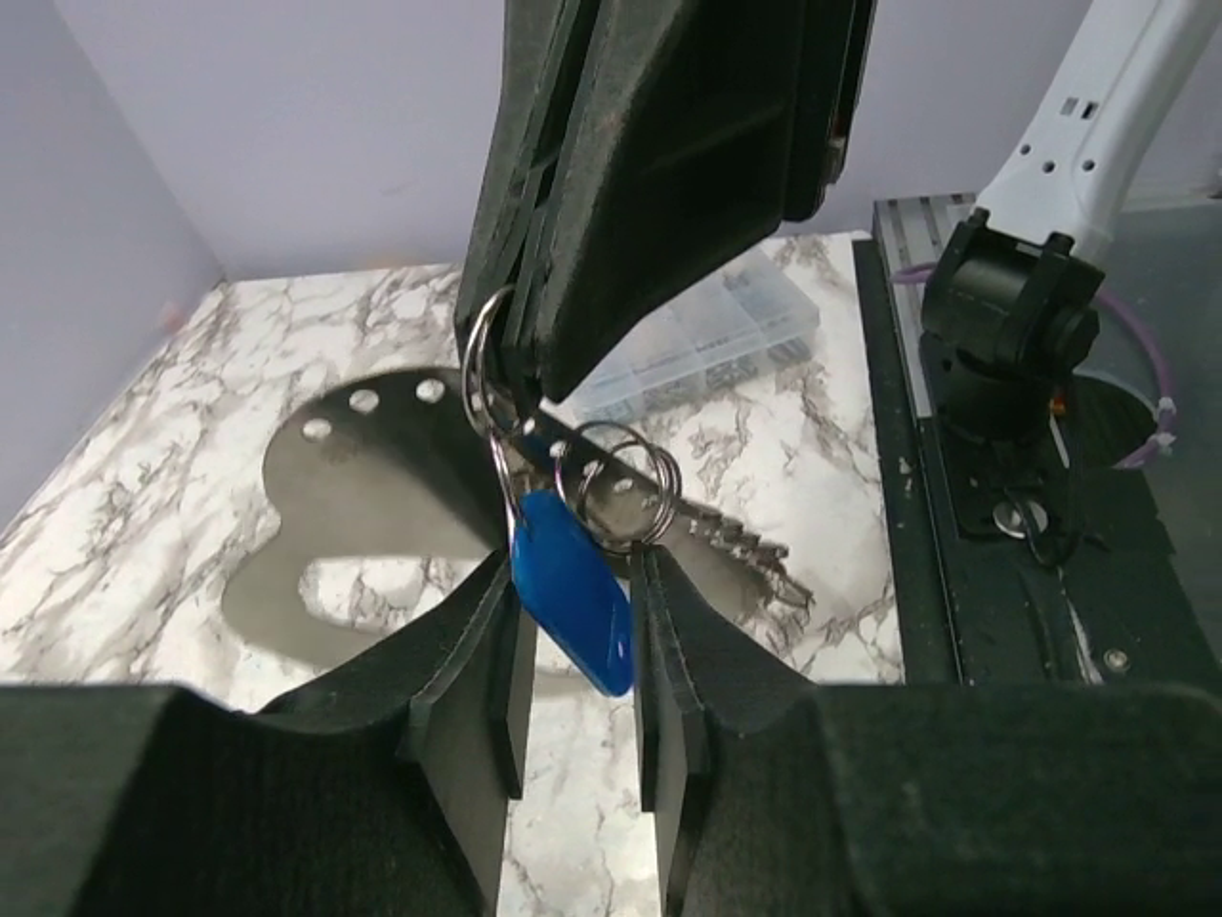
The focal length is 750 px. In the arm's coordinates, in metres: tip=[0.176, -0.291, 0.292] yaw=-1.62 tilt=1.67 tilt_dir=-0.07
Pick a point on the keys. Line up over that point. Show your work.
Keys: at (575, 598)
Going straight down, the gripper lands at: (583, 562)
Offset right in the picture ≈ 0.002 m
Offset up in the picture ≈ -0.018 m
Picture right, in the arm's axes = (cos(yaw), sin(yaw)) = (cos(-1.62), sin(-1.62)) = (-0.049, -0.999)
Picture up, in the arm's axes = (-sin(yaw), cos(yaw)) = (0.999, -0.049)
Move = offset right × picture right + offset up × picture up = 0.002 × (-0.049, -0.999) + (-0.018) × (0.999, -0.049) = (-0.018, -0.001) m
New position = tip + move = (0.176, -0.291) + (-0.018, -0.001) = (0.158, -0.292) m
Distance to move = √((-0.018)² + (-0.001)²) = 0.018 m
Lined up before moving (within 0.02 m)? 0.018 < 0.02, so yes
